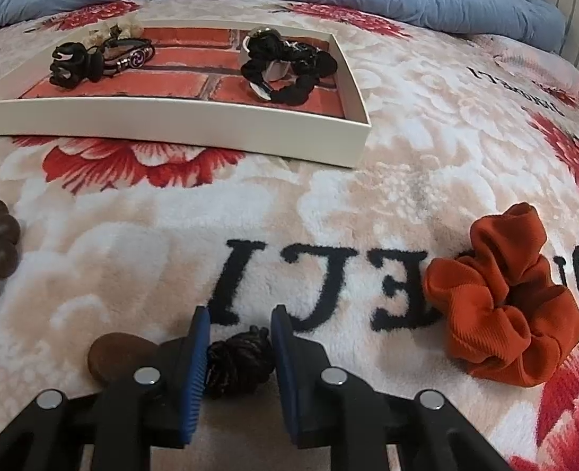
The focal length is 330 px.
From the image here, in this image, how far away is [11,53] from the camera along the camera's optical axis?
0.342m

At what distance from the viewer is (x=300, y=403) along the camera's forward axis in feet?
0.236

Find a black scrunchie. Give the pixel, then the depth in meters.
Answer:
(286, 64), 0.270 meters

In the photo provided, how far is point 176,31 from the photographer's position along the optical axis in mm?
338

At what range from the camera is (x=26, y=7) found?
525 millimetres

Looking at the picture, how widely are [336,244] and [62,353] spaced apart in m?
0.138

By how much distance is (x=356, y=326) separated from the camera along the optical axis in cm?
13.6

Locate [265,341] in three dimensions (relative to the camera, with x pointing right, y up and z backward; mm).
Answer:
(-8, -38, -114)

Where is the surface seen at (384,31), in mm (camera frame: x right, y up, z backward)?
(197, 385, -523)

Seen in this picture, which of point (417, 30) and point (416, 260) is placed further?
point (417, 30)

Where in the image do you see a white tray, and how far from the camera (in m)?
(174, 128), 0.193 m

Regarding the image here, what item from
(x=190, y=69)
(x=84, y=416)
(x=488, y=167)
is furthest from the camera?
(x=190, y=69)

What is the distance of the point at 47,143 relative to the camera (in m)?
0.191

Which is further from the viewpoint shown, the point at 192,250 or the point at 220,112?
the point at 220,112

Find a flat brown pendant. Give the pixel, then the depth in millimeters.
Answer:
(119,353), 103 millimeters

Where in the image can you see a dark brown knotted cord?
(238,361)

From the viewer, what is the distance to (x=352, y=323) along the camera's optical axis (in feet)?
0.448

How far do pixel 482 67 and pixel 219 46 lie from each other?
0.529m

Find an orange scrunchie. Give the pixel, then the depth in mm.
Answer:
(503, 300), 126 mm

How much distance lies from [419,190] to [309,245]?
9.5 cm

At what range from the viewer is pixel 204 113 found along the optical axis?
185mm

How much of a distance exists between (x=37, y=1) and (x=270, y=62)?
2.867 feet
